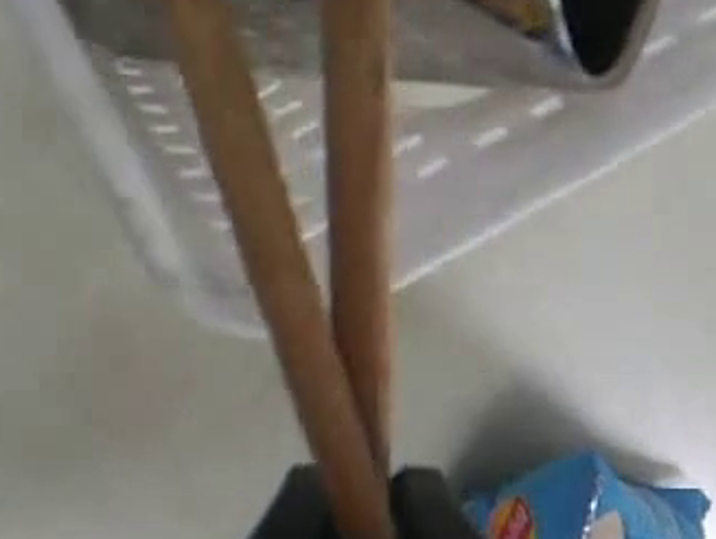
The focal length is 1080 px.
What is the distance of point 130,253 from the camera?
218 millimetres

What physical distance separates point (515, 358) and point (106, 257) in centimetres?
11.6

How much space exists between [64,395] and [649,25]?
140mm

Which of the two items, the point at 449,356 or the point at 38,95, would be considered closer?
the point at 38,95

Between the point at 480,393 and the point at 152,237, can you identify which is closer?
the point at 152,237

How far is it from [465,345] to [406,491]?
163 millimetres

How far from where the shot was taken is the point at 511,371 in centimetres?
28.4

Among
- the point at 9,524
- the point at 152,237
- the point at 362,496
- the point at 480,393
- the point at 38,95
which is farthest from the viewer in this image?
the point at 480,393

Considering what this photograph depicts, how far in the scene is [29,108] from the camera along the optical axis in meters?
0.195

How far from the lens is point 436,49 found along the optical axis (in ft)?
0.436

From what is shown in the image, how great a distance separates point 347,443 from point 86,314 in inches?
5.17

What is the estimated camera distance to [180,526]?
0.256m

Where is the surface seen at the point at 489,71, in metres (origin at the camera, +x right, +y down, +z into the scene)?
(0.016, -0.025, 0.135)

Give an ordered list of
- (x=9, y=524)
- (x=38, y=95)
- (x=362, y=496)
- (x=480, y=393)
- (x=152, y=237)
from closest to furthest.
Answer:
(x=362, y=496), (x=152, y=237), (x=38, y=95), (x=9, y=524), (x=480, y=393)

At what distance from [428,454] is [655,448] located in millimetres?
83

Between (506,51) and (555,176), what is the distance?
20mm

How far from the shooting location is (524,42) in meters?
0.126

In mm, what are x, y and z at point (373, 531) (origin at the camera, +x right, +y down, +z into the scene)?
(1, 25, 103)

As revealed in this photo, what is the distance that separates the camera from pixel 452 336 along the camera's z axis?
26.8 cm

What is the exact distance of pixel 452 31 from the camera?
0.128 metres

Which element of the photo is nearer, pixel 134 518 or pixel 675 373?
pixel 134 518

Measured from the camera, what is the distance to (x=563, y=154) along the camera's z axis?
0.143 m

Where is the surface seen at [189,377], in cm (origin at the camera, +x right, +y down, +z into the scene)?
(-3.7, 2.4, 23.8)
